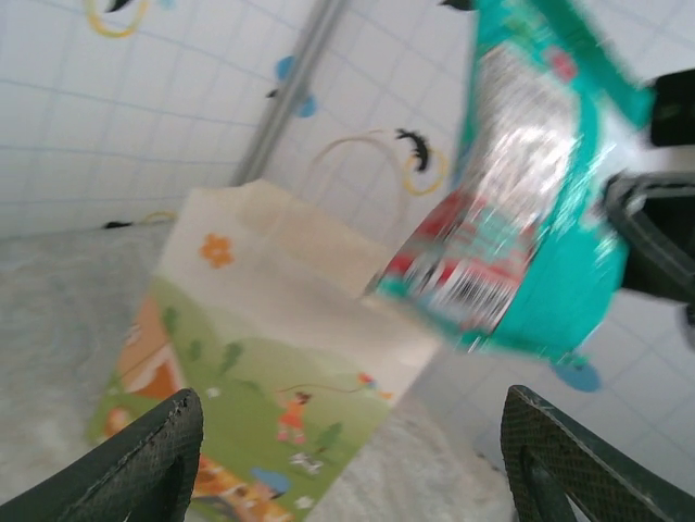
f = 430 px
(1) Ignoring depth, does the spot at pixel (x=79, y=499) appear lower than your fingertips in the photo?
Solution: yes
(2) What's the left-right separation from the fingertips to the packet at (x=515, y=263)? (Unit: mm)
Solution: 63 mm right
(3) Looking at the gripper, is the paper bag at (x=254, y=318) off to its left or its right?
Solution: left
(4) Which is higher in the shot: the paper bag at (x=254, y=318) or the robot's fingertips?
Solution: the paper bag at (x=254, y=318)
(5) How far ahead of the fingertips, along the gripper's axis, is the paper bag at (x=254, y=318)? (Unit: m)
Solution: around 0.184 m
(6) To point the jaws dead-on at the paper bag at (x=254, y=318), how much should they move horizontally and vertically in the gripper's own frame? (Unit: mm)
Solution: 68 mm left; 103 mm down
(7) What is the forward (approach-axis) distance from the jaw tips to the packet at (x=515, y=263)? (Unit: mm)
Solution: around 75 mm
